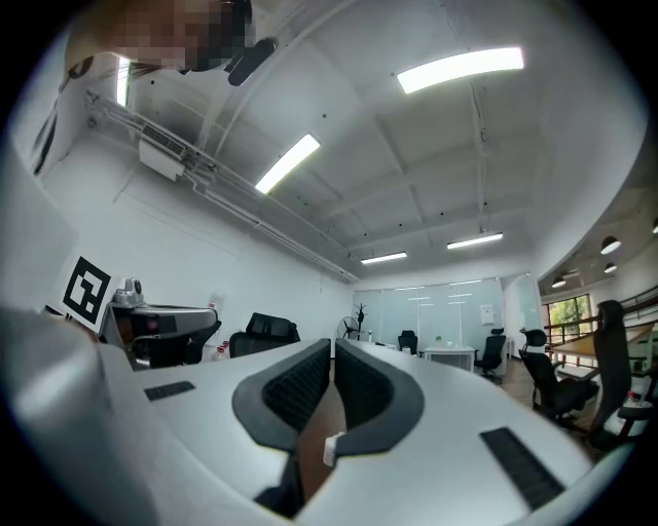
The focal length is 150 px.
<question>Which is nearest the camera out of the point at x=366, y=190 and the point at x=411, y=173?</question>
<answer>the point at x=411, y=173</answer>
<question>Is the point at x=340, y=221 or the point at x=415, y=170 the nearer one?</question>
<answer>the point at x=415, y=170</answer>
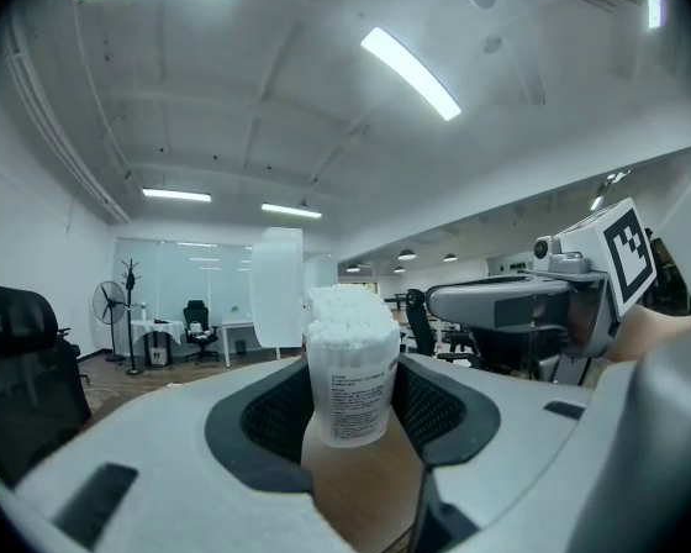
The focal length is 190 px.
<question>Which is nearest the camera out of the point at x=423, y=154 and the point at x=216, y=264?</question>
<answer>the point at x=423, y=154</answer>
<question>Is the point at x=327, y=122 or the point at x=370, y=228 the nearer one?</question>
<answer>the point at x=327, y=122</answer>
